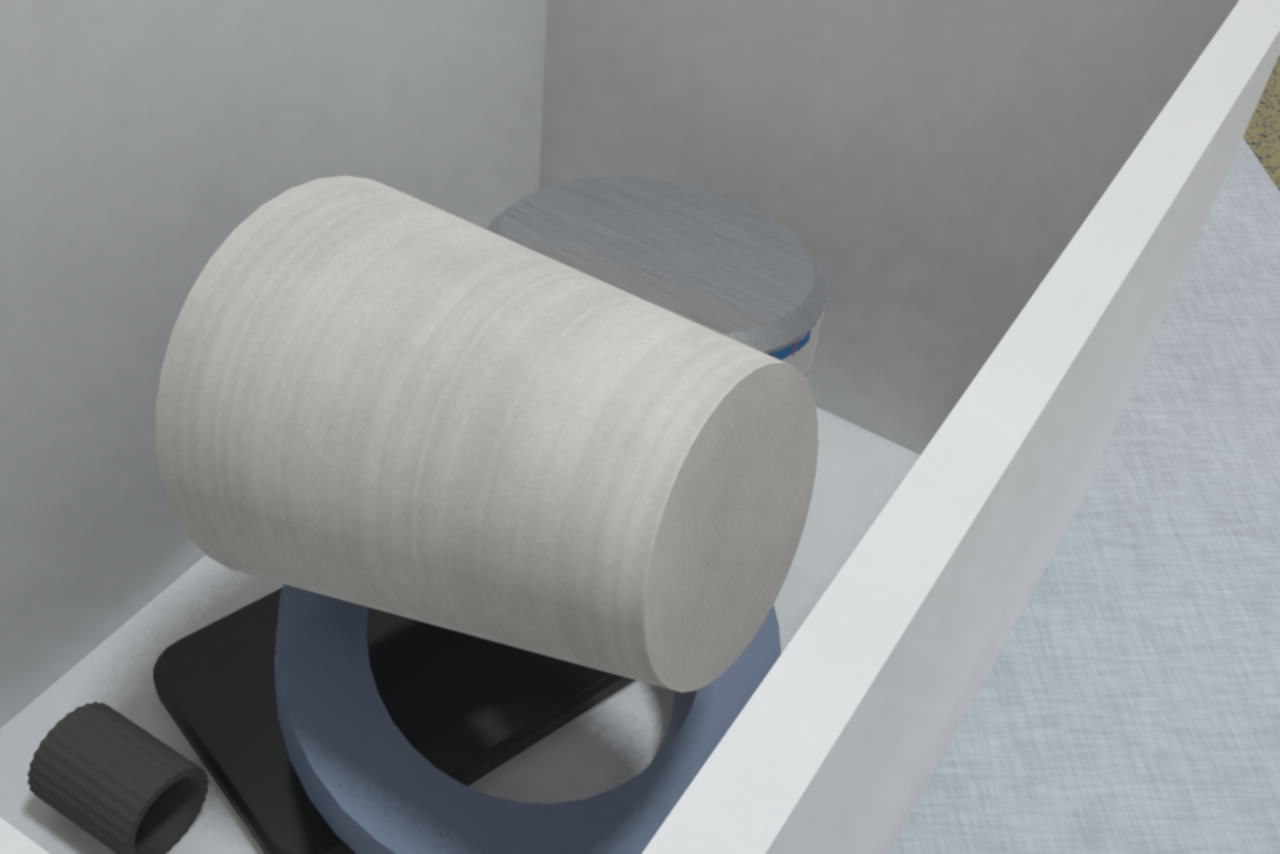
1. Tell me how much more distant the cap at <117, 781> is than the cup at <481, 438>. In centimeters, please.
approximately 7.1 cm
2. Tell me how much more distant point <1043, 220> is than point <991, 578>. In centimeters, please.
approximately 11.7 cm
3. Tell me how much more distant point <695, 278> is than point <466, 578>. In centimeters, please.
approximately 9.6 cm
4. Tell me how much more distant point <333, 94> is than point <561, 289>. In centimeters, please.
approximately 9.3 cm
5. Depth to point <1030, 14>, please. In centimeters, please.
approximately 32.8 cm
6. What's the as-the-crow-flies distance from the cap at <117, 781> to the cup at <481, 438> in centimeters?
approximately 13.3 cm
